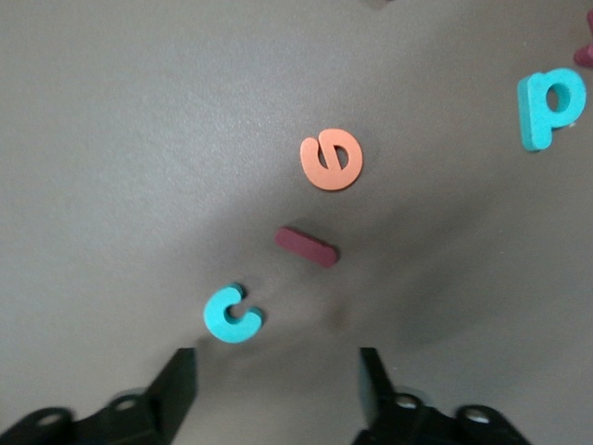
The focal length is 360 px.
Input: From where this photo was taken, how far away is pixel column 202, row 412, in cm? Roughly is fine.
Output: The camera is 17 cm from pixel column 202, row 412.
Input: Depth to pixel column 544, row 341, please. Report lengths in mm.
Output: It's 167 mm away.
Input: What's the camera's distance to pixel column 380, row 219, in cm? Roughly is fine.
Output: That's 16 cm.
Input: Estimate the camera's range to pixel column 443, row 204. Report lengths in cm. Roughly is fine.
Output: Close to 16 cm.
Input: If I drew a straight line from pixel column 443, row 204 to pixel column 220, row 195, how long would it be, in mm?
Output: Approximately 99 mm.
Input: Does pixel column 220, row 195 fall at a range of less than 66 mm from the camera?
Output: nope
